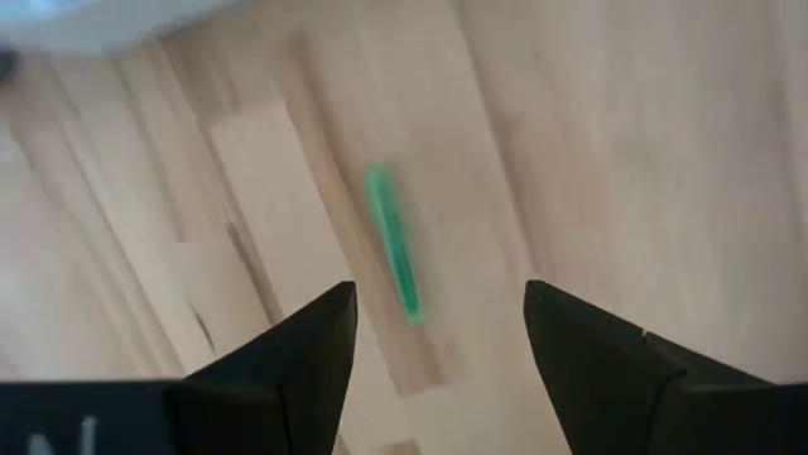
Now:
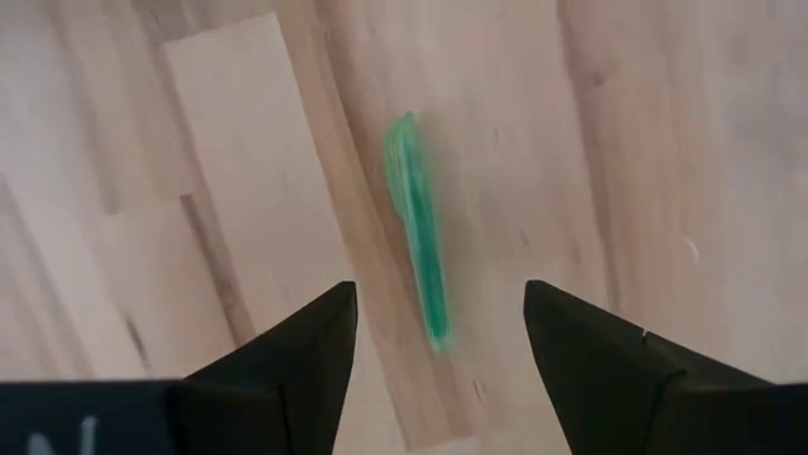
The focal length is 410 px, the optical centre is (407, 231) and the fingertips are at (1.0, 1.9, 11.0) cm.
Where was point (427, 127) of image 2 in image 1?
[392, 170]
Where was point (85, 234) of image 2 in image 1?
[164, 257]
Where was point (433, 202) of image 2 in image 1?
[401, 221]
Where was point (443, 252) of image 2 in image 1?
[411, 254]
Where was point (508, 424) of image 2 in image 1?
[472, 374]
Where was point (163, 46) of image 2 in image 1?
[209, 129]
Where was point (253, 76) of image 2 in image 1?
[271, 143]
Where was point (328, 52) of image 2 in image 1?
[321, 123]
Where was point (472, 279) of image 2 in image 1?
[434, 272]
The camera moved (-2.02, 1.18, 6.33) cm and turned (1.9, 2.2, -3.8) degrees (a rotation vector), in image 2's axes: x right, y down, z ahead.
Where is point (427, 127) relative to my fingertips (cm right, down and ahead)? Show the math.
Same point in image 1: (392, 170)
Lens distortion: small
Without the rotation = (392, 170) rotated by (-1.9, -2.2, 3.8) degrees = (380, 182)
Parallax in y = 182 - 127 = 55 px
Pixels from centre = 182 - 231 = -49 px
Depth = (focal length × move down - pixels from centre × move ahead) / parallax = (410 × 1.18 - (-49) × 6.33) / 55 = (483.8 - (-310.17)) / 55 = 793.97 / 55 = 14.4 cm
Right of the camera = (x - centre x) × depth / focal length = (427 - 407) × 14.4 / 410 = 0.7 cm
Down from the camera = (y - centre y) × depth / focal length = (127 - 231) × 14.4 / 410 = -3.7 cm
Offset = (right, down, depth) - fingertips = (0.7, -3.7, 14.4) - (1.0, 1.9, 11.0) = (-0.3, -5.6, 3.4) cm
Would the fingertips close on that exact spot? no
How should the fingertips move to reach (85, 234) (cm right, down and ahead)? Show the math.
Same point in image 1: (164, 257)
Lens distortion: small
Without the rotation = (164, 257) rotated by (-1.9, -2.2, 3.8) degrees = (140, 254)
Parallax in x = 140 - 85 = 55 px
Pixels from centre = 140 - 407 = -267 px
Depth = (focal length × move right - pixels from centre × move ahead) / parallax = (410 × (-2.02) - (-267) × 6.33) / 55 = (-828.2 - (-1690.11)) / 55 = 861.91 / 55 = 15.7 cm
Right of the camera ≈ -12.5 cm
Down from the camera ≈ 0.1 cm
Offset = (right, down, depth) - fingertips = (-12.5, 0.1, 15.7) - (1.0, 1.9, 11.0) = (-13.5, -1.8, 4.7) cm
Would the fingertips close on that exact spot? no
